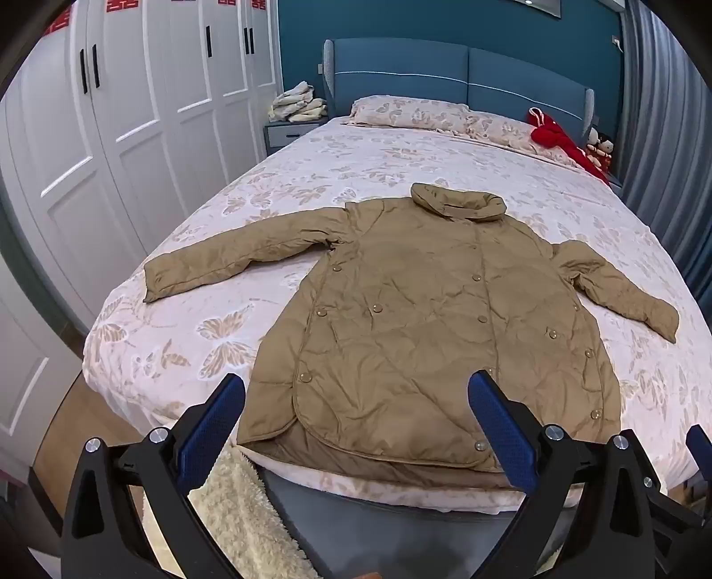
How far away does the spot at column 285, row 306 sit from the point where this was shot in inches?
The spot at column 285, row 306 sits 15.4 inches from the camera.
How far away does the spot at column 170, row 299 sit from the point where this was shot in inches?
The spot at column 170, row 299 sits 16.4 inches from the camera.
How far away does the spot at column 483, row 511 sit from the point where this was shot in inches?
The spot at column 483, row 511 sits 9.0 inches from the camera.
How far away does the spot at column 208, row 510 sit from the point where this was shot in inches?
The spot at column 208, row 510 sits 7.1 inches from the camera.
